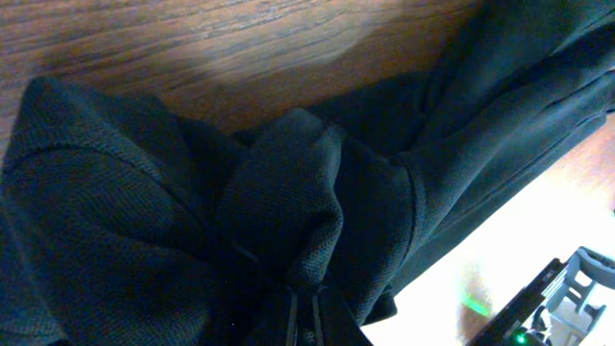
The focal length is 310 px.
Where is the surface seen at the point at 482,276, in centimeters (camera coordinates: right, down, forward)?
(22.5, 13.2, 39.9)

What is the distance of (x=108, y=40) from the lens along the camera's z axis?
0.11m

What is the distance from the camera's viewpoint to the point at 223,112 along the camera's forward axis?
14.1 cm

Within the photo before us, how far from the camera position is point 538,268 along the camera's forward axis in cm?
54.5

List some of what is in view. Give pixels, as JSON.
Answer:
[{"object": "fabric", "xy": [289, 193]}]

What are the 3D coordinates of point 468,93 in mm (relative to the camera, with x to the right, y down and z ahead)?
(115, -57, 222)

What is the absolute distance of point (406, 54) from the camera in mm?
192

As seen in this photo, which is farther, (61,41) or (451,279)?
(451,279)

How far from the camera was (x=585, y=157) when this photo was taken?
1.519ft

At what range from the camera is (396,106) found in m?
0.20

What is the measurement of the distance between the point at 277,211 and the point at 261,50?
2.91 inches

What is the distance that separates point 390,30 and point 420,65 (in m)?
0.04

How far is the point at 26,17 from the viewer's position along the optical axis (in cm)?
9.6

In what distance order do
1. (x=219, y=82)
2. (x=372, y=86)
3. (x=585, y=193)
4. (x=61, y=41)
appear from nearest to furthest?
(x=61, y=41), (x=219, y=82), (x=372, y=86), (x=585, y=193)

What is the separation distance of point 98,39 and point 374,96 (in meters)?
0.14

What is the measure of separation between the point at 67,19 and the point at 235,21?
5.8cm

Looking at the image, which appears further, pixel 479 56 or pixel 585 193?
pixel 585 193

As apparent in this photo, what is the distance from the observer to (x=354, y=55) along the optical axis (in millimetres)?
170
